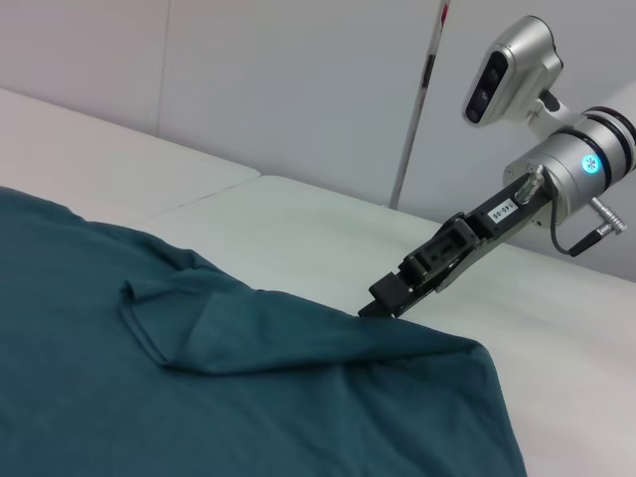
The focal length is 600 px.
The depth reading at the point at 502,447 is 369 millimetres.
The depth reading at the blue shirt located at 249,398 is 368 millimetres.
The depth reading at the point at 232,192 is 747 millimetres.
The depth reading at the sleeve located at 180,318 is 436 millimetres.
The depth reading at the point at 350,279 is 568 millimetres.
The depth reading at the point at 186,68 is 864 millimetres.
